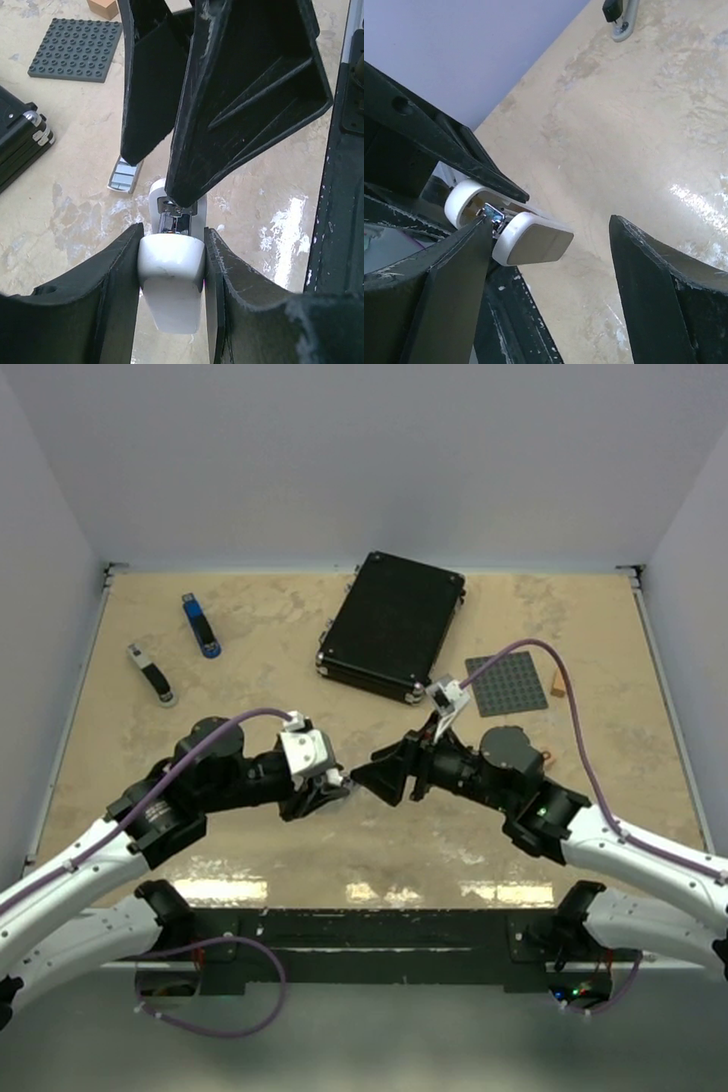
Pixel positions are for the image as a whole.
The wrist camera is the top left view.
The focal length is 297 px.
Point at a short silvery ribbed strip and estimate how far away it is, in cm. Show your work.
Position in the image: (124, 175)
Opposite edges: (113, 170), (137, 179)
Apparent size = √((137 - 113)² + (179 - 170)²) = 26 px
Physical size ≈ 3.3 cm
Depth = focal length · physical size / apparent size = 297 · 3.3 / 26 = 37.7 cm
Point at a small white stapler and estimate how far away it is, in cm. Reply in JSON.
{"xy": [170, 284], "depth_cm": 11.8}
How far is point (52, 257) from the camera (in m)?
0.357
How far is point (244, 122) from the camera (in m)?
0.126
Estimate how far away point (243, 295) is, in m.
0.069
